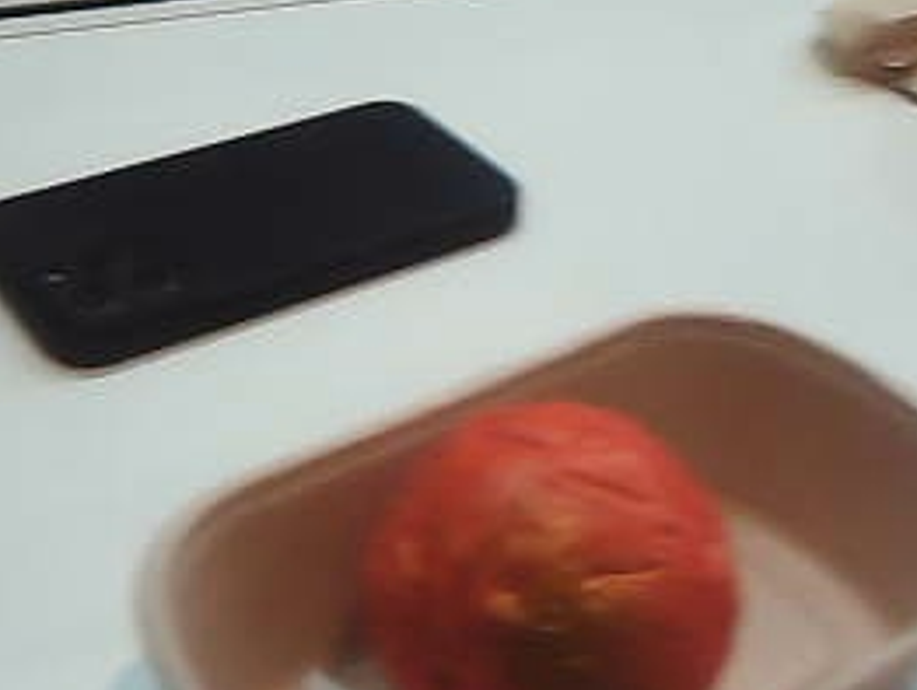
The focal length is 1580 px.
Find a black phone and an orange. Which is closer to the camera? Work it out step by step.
Black phone: pixel (250, 232), depth ≈ 48.6 cm
Orange: pixel (551, 590), depth ≈ 29.3 cm
Compare the depths: 29.3 < 48.6
Closer to the camera: orange
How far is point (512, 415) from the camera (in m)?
0.324
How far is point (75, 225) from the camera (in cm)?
48.5
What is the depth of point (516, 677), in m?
0.295
